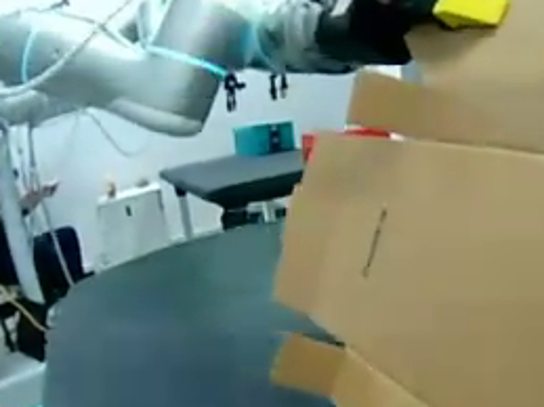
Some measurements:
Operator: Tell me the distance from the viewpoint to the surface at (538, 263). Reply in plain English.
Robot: Roughly 6.1 in.
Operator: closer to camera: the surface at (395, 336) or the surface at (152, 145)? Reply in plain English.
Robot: the surface at (395, 336)
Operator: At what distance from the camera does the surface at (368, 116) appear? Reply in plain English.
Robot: About 10.6 in from the camera.
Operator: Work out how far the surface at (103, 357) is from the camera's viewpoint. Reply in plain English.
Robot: Its depth is about 16.0 in.
